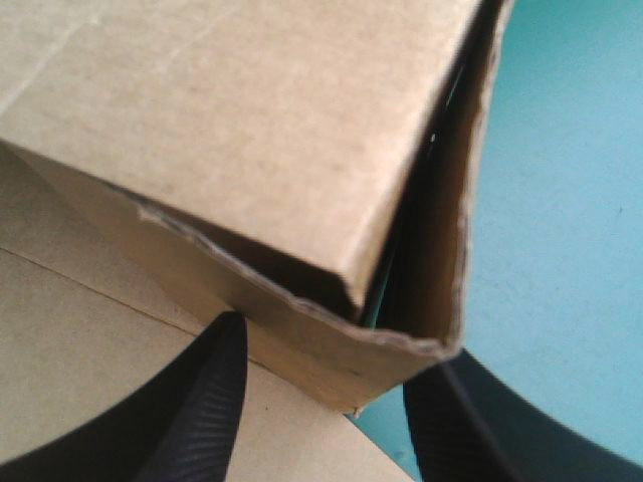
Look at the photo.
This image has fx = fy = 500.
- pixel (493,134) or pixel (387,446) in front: pixel (387,446)
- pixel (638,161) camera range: 281 mm
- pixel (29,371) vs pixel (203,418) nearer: pixel (203,418)
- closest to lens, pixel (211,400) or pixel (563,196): pixel (211,400)
